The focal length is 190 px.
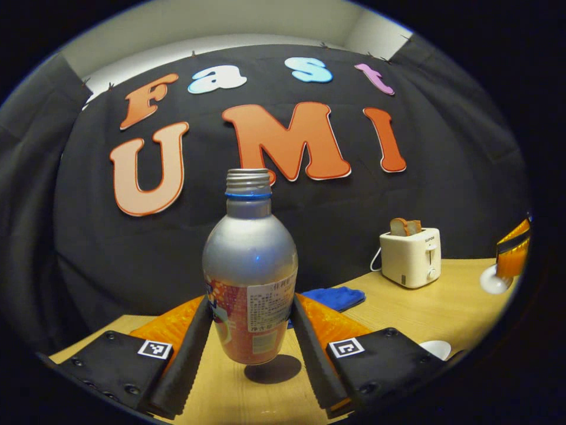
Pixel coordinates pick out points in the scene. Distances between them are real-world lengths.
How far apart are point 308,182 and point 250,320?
19.59 inches

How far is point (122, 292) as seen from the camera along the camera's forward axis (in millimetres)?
377

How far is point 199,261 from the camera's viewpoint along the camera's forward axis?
46.4cm

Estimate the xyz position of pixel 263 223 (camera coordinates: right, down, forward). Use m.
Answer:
(-0.011, 0.007, 0.104)

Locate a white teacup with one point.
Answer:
(434,348)

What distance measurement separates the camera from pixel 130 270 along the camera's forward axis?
397 mm

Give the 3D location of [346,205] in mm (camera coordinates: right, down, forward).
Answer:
(210, -27, 597)

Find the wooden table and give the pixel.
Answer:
(435,307)

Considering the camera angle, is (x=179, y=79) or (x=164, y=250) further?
(x=179, y=79)

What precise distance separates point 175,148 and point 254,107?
0.997ft

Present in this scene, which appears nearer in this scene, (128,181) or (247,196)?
(247,196)

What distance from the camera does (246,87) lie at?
1.845 ft

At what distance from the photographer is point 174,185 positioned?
1.516ft

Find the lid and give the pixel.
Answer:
[493, 284]

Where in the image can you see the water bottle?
[249, 277]

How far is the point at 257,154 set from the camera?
1.705 feet

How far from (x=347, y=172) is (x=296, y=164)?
0.18 m

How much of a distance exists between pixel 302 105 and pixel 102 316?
1.13m

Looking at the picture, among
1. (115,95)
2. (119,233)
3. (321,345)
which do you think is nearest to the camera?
(321,345)

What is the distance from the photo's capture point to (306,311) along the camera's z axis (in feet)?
0.36

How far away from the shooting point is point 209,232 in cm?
47.6
